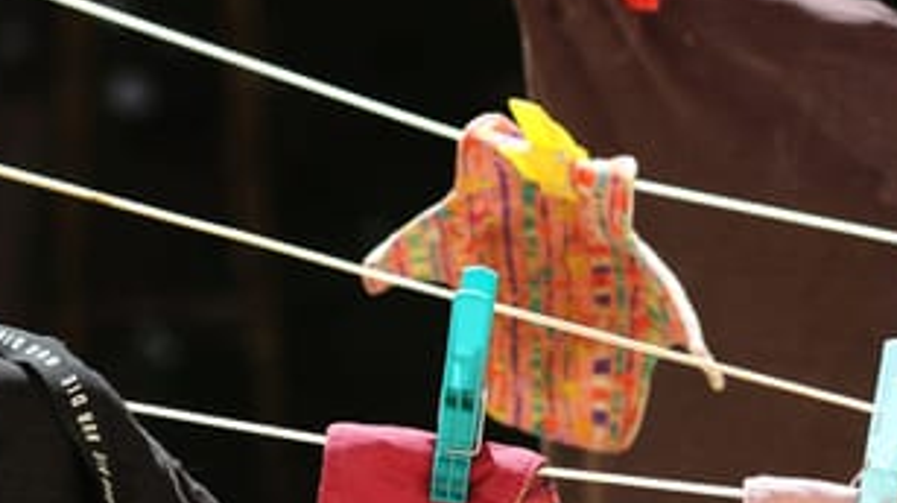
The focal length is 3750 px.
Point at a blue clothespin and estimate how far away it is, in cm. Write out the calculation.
Pixel: (463, 384)
Edge pixels: (448, 501), (480, 267)
Size in pixels = sqrt((480 - 448)**2 + (501 - 267)**2) = 236 px
Physical size ~ 7.6 cm
Distance from the camera = focal length * physical size / size in pixels = 3750 * 7.6 / 236 = 120.8 cm
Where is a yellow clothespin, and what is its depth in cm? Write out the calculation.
Pixel: (544, 150)
Edge pixels: (515, 100), (571, 197)
Size in pixels = sqrt((571 - 515)**2 + (197 - 100)**2) = 112 px
Physical size ~ 3.8 cm
Distance from the camera = focal length * physical size / size in pixels = 3750 * 3.8 / 112 = 127.2 cm
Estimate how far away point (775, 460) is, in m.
1.464
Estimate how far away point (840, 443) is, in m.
1.457
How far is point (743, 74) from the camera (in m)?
1.397
